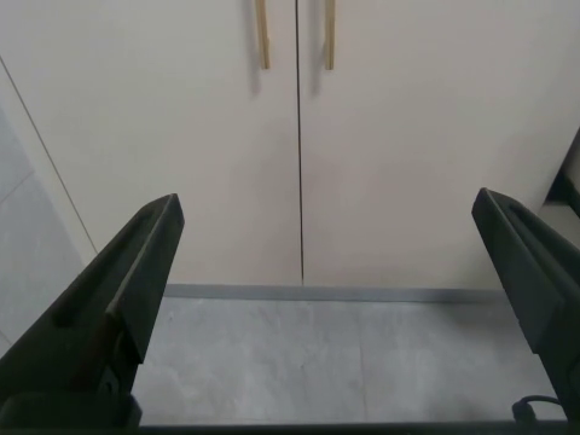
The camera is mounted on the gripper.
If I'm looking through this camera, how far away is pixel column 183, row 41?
Roughly 50 cm.
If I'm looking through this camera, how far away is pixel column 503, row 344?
Roughly 79 cm.
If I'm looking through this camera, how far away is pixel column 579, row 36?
Roughly 46 cm.
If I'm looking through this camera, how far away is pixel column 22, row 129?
Roughly 60 cm.
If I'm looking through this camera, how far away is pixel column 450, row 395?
Roughly 71 cm.
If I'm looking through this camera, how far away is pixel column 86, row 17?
Roughly 49 cm.
